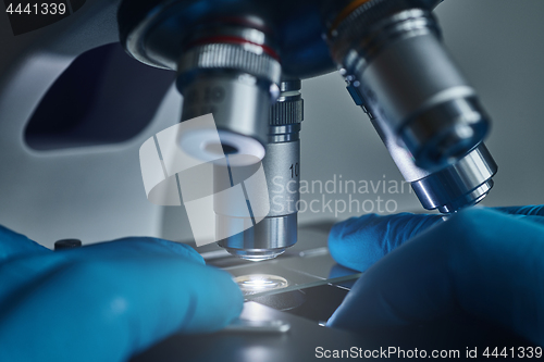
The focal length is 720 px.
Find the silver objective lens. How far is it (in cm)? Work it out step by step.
Position in the image: (276, 184)
Edges: (259, 260), (298, 82)
Size in pixels = sqrt((298 - 259)^2 + (260 - 82)^2) = 182 px
Actual size: about 4.9 cm
Distance from the camera = focal length * actual size / size in pixels = 720 * 4.9 / 182 = 19.4 cm
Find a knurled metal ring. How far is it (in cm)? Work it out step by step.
Position in the image: (231, 60)
Edges: (183, 54), (281, 67)
Size in pixels = sqrt((281 - 183)^2 + (67 - 54)^2) = 99 px
Actual size: about 2.1 cm
Distance from the camera = focal length * actual size / size in pixels = 720 * 2.1 / 99 = 15.3 cm
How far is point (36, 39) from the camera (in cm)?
18.3
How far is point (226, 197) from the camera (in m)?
0.194
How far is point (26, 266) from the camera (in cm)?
17.9
